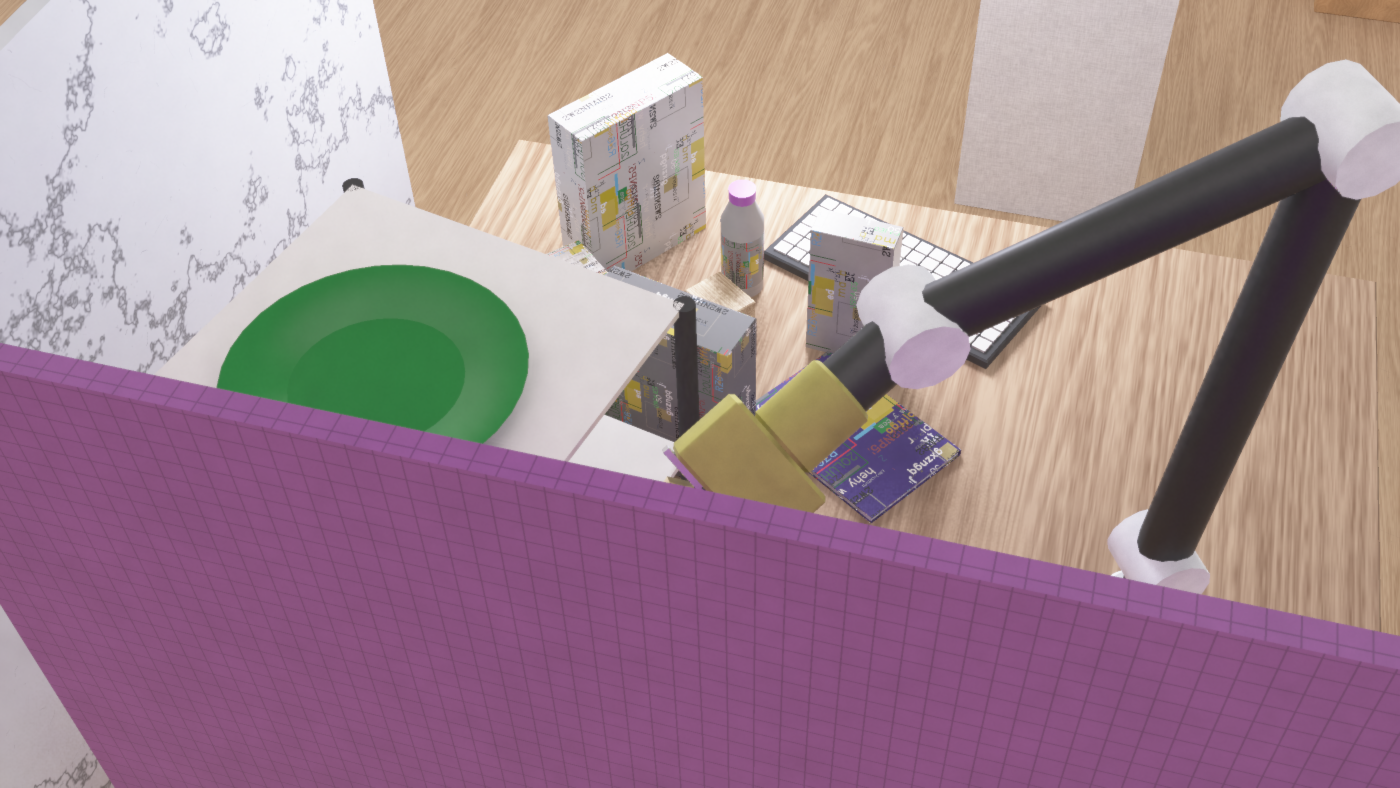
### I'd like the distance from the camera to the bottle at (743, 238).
roughly 1.69 m

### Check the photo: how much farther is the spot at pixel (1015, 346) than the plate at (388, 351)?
roughly 0.50 m

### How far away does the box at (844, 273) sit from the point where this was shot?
roughly 1.60 m

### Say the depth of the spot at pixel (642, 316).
roughly 1.23 m

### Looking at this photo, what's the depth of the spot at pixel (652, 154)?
roughly 1.70 m

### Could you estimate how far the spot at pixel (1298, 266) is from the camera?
roughly 1.09 m

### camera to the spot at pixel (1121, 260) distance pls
roughly 1.08 m

